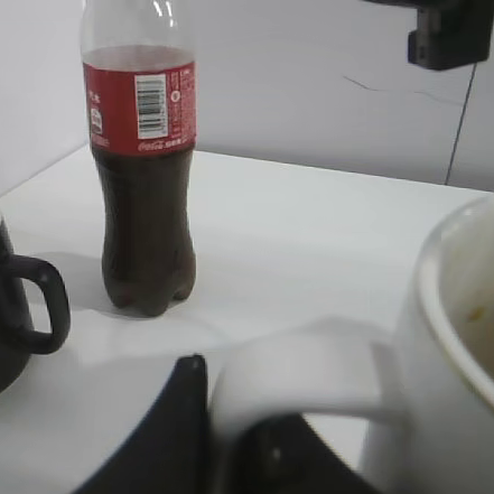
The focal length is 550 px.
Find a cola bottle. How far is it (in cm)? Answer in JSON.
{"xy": [137, 50], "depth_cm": 28.0}
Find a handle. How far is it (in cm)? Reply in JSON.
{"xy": [33, 269], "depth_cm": 27.1}
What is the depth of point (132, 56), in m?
0.28
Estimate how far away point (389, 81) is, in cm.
54.9
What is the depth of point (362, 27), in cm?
53.3
